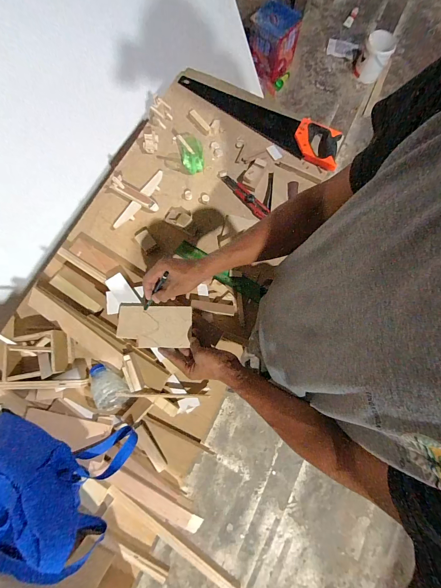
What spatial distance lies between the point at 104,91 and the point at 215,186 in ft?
2.478

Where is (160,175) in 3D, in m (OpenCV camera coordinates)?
(-0.160, -0.316, 0.721)

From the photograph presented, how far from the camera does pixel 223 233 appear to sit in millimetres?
685

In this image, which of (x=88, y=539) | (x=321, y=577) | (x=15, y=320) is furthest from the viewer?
(x=321, y=577)

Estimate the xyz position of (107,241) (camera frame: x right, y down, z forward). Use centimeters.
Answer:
(-29.1, -13.3, 68.8)

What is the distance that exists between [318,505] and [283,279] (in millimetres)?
1380

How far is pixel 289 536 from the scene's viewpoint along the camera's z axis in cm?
118.7

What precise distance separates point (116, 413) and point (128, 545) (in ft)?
0.812

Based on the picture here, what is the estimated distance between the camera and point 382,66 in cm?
177.1

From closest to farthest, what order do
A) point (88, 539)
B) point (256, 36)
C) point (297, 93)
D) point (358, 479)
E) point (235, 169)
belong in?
point (358, 479)
point (88, 539)
point (235, 169)
point (256, 36)
point (297, 93)

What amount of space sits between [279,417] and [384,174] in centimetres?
35.1

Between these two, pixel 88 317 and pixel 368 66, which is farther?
pixel 368 66

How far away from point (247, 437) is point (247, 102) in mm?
1399

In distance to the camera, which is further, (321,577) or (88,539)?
(321,577)

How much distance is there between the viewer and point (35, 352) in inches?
23.20

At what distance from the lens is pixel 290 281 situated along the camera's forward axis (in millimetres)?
402

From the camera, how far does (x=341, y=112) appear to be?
6.016 feet

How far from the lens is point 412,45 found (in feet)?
5.928

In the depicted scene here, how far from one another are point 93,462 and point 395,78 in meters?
2.693

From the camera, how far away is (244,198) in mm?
703

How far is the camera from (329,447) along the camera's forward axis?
1.143 ft

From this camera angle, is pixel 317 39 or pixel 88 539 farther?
pixel 317 39

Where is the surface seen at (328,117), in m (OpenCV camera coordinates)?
(0.749, -1.211, 1.830)
